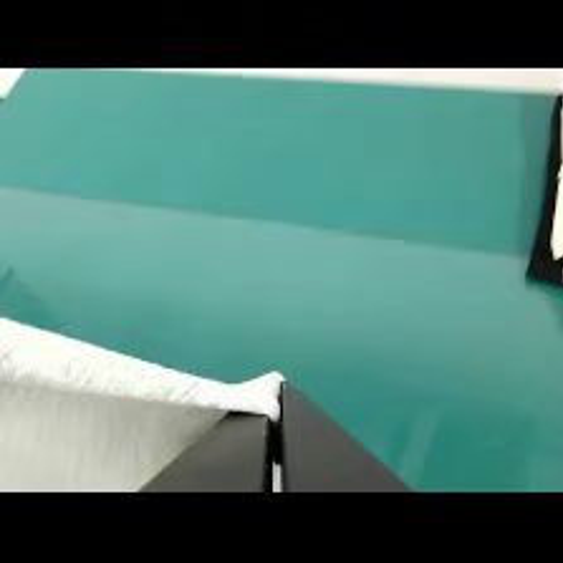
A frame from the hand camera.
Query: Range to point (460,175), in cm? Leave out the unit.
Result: 82.0
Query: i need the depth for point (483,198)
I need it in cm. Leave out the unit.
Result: 79.0
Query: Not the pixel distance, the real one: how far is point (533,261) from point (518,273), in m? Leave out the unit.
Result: 0.026
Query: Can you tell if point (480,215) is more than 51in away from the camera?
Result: No.
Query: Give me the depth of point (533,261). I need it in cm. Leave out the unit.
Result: 72.3
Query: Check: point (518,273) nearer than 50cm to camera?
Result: No.
